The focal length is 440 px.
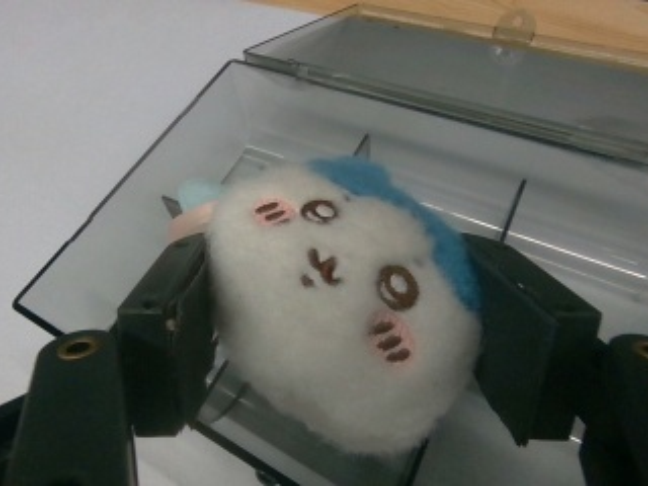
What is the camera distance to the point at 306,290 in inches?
2.80

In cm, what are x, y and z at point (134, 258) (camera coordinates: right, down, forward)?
(-7.2, 0.6, 16.2)

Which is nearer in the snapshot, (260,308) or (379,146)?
(260,308)

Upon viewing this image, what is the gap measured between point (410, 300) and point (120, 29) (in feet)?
0.979

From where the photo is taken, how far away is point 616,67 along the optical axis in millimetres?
222

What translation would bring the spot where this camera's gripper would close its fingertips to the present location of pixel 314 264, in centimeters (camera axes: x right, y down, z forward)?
(-0.2, -0.3, -4.1)

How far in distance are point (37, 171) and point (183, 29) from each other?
5.11 inches

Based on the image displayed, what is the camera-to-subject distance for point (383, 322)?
7.3 centimetres

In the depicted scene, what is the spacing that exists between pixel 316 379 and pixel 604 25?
296mm

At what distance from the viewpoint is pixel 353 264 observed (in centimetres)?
7.2

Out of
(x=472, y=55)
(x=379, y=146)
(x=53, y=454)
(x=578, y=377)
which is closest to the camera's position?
(x=53, y=454)

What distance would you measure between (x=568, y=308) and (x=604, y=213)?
11.3cm

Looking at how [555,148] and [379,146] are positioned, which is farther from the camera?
[379,146]

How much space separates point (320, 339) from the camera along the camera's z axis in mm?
71

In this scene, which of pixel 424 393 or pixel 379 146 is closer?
pixel 424 393

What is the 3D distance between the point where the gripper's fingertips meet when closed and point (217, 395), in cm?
7.0

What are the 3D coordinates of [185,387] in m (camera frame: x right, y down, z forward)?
(-0.022, 0.023, 0.067)

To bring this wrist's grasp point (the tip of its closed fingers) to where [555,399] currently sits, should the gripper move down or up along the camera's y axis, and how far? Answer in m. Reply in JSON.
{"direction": "down", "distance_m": 0.017}

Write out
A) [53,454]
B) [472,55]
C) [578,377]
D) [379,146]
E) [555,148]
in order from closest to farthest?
[53,454], [578,377], [555,148], [379,146], [472,55]

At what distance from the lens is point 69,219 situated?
19.8cm

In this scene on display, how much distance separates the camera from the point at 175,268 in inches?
2.80

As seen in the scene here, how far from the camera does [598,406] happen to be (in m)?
0.065

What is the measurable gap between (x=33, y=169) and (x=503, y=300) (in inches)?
9.30

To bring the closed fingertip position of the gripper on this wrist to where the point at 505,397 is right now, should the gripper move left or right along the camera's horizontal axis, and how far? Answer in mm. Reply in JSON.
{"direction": "right", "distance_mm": 30}

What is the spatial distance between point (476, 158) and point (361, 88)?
0.163 feet

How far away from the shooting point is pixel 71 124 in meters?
0.235

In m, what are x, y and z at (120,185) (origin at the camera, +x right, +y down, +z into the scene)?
(-0.070, -0.020, 0.145)
